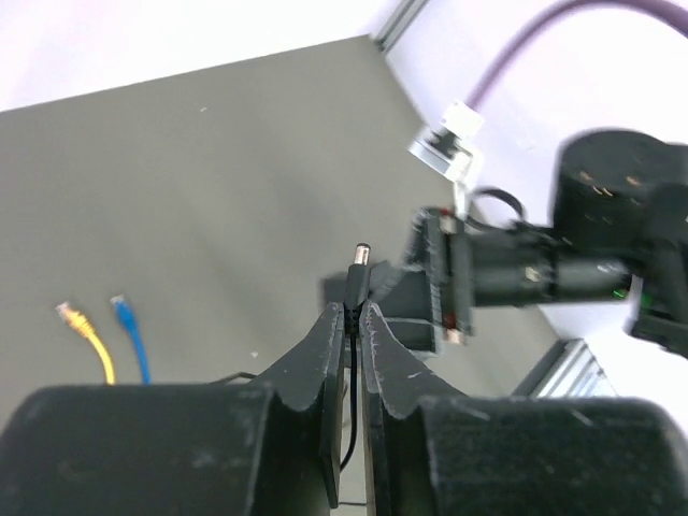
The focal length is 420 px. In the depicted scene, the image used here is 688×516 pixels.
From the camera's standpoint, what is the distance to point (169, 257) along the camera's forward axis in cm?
52.9

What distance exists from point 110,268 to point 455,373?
52.3 centimetres

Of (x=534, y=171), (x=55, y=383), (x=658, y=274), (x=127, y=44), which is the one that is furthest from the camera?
(x=534, y=171)

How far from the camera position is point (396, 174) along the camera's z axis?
0.750m

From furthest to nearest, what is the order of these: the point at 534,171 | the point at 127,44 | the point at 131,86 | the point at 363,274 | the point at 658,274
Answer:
the point at 534,171 → the point at 131,86 → the point at 127,44 → the point at 658,274 → the point at 363,274

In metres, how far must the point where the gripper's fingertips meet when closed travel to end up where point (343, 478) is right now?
0.067

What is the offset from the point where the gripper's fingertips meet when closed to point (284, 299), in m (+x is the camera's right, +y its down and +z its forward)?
(-0.091, 0.037, 0.435)

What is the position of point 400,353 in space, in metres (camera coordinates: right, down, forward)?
(0.012, 0.022, 0.097)

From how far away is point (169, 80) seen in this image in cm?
60.1

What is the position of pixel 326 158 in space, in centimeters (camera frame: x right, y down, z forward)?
(-3.8, -16.4, 69.0)

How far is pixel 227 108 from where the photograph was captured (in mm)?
632

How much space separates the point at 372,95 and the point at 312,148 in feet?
0.634

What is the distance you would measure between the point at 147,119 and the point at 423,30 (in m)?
0.539

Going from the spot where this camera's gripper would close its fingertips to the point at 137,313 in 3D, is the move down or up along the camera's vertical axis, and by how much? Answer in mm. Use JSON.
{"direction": "down", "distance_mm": 45}

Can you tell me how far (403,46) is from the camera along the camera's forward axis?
2.781 feet

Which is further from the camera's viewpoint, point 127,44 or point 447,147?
point 127,44

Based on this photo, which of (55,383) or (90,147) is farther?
(90,147)

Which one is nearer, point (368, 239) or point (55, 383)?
point (55, 383)

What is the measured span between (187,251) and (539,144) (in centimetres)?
60.8

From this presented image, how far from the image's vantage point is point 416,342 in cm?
30.7

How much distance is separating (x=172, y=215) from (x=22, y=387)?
247 millimetres

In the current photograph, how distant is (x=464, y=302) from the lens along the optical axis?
28.9 cm

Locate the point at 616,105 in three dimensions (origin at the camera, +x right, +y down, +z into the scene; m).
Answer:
(0.402, -0.230, 0.625)

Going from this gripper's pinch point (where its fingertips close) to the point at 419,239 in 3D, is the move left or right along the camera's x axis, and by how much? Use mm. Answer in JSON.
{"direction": "right", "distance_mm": 48}

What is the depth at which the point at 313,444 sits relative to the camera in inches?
1.97

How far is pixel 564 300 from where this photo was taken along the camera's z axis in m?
0.293

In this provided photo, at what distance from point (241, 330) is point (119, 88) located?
1.204 feet
